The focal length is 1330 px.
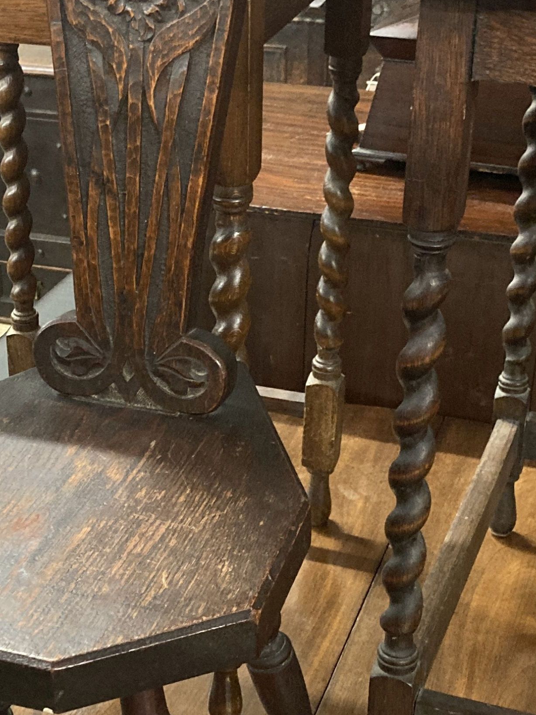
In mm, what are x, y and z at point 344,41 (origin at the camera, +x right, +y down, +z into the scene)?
(84, -356, 1550)

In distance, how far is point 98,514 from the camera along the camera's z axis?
3.21 feet

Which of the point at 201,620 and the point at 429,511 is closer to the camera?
the point at 201,620

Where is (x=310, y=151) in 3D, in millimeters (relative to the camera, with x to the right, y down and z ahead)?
(77, -380, 2524)

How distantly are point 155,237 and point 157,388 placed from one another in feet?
0.42

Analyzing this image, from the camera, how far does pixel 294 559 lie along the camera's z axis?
38.3 inches

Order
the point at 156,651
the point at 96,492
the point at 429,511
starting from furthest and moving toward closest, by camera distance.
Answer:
1. the point at 429,511
2. the point at 96,492
3. the point at 156,651

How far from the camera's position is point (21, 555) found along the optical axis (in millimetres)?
928

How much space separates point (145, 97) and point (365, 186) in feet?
4.28

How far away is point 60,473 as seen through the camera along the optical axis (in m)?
1.03

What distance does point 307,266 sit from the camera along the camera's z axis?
2.24 metres

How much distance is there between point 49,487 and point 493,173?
1.50 metres

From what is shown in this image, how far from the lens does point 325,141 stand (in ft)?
5.61

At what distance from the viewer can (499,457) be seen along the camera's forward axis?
60.3 inches

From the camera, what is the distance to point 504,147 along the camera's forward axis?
2.31 m

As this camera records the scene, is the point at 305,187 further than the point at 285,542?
Yes

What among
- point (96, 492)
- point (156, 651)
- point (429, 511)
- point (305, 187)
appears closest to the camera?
point (156, 651)

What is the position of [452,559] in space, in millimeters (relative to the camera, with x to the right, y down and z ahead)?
(182, 201, 1332)

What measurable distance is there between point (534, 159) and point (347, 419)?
1.82 ft

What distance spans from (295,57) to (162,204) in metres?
3.01

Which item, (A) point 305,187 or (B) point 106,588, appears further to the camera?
(A) point 305,187

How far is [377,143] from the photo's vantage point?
93.1 inches

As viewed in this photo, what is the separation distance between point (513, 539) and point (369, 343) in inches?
24.3
